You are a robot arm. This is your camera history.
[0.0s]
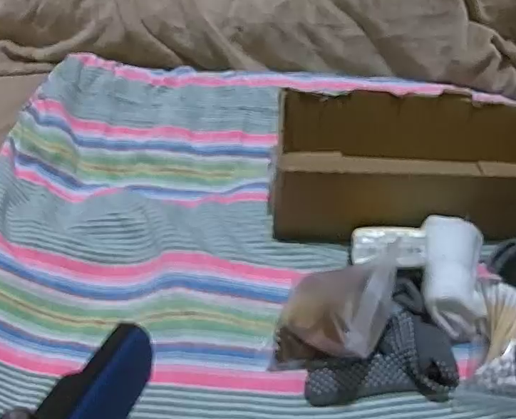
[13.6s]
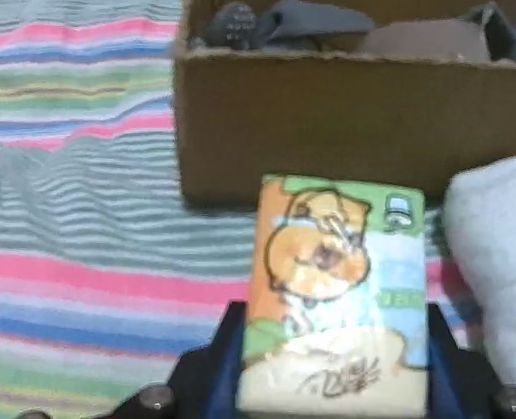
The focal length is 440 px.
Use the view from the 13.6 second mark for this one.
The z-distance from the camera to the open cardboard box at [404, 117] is 0.13 m.
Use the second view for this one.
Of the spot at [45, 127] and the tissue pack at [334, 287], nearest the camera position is the tissue pack at [334, 287].
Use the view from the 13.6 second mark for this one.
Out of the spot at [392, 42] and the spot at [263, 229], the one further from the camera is the spot at [392, 42].
